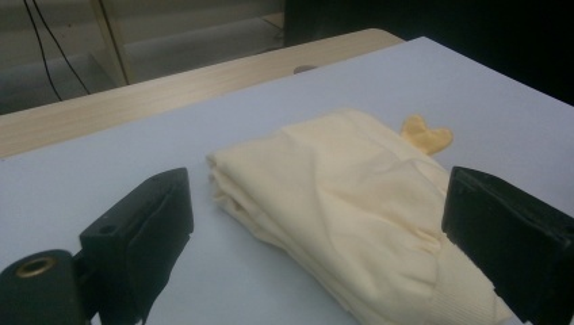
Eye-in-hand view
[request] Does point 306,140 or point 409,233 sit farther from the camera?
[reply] Point 306,140.
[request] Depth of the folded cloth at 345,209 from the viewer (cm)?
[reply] Around 19.9cm.
